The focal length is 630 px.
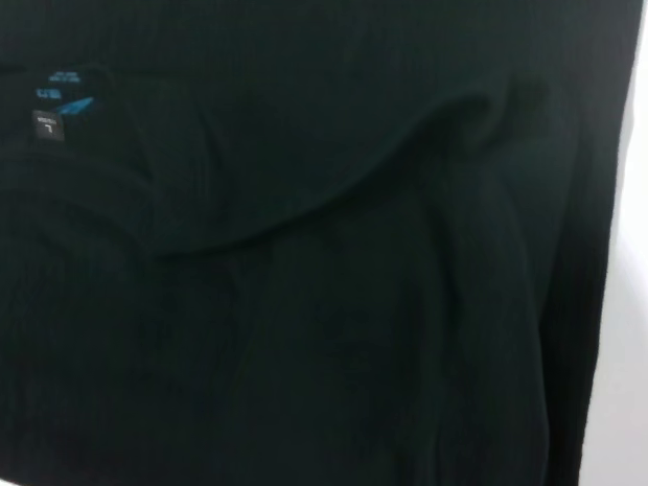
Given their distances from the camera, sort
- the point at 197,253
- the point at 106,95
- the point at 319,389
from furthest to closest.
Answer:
the point at 106,95, the point at 197,253, the point at 319,389

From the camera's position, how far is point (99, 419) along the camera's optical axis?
27.1 cm

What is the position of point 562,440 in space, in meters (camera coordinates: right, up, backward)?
(0.080, -0.066, -0.213)

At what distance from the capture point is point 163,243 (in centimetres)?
29.2

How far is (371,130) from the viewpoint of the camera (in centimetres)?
27.9

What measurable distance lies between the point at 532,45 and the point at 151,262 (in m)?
0.19

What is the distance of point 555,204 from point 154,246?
0.573ft

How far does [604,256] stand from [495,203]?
0.04 m

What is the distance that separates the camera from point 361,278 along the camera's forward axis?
258 mm

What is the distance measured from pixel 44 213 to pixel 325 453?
189mm

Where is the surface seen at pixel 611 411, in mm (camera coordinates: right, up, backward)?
(95, -56, -210)

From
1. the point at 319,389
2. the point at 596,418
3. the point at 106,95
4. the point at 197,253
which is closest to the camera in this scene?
the point at 596,418

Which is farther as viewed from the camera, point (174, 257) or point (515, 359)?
point (174, 257)

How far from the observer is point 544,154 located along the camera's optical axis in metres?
0.25

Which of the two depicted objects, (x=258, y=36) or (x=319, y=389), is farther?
(x=258, y=36)

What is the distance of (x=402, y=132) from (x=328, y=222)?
1.97 inches

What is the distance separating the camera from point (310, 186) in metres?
0.28

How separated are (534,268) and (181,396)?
0.492 ft

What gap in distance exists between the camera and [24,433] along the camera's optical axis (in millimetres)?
280

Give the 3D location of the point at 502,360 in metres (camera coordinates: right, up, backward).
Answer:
(0.064, -0.042, -0.228)

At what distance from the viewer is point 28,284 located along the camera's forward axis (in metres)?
0.31

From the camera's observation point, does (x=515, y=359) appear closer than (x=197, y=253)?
Yes

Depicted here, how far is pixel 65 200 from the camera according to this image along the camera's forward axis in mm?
321
